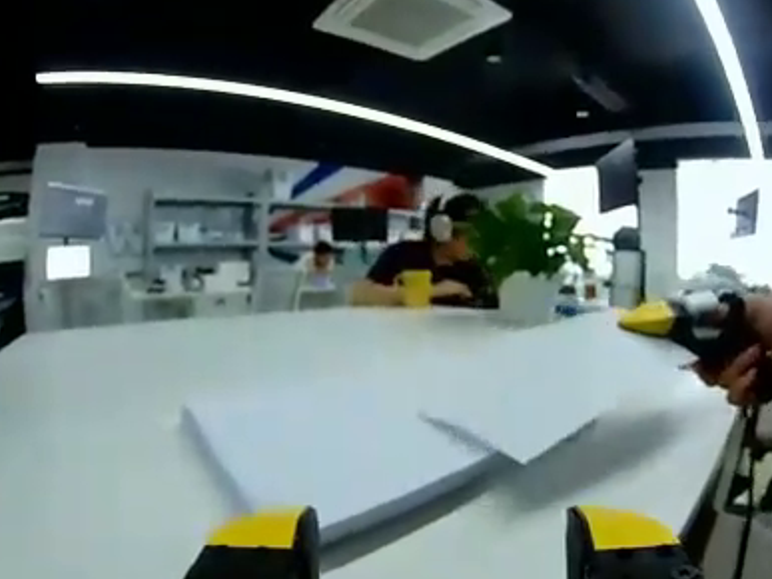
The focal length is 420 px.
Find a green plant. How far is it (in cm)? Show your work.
Pixel: (517, 234)
Endpoints: (474, 249), (575, 225)
Size in pixels = √((575 - 474)² + (249 - 225)²) = 104 px
Real size ≈ 24.2 cm
Distance from the camera = focal length × real size / size in pixels = 420 × 24.2 / 104 = 97.7 cm
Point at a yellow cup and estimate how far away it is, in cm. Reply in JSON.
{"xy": [413, 284], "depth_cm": 135.6}
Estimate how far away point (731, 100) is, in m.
3.201
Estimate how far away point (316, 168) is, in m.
5.302
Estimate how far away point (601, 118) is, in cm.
435.9
